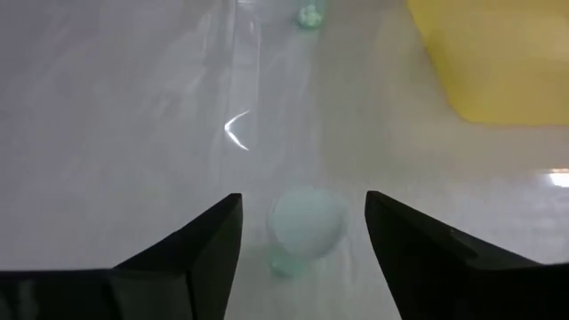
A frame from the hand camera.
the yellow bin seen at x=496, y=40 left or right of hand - Right.
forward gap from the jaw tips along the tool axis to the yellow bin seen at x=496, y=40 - 86mm.
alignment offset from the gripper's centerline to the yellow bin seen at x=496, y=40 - 114mm right / 61mm up.
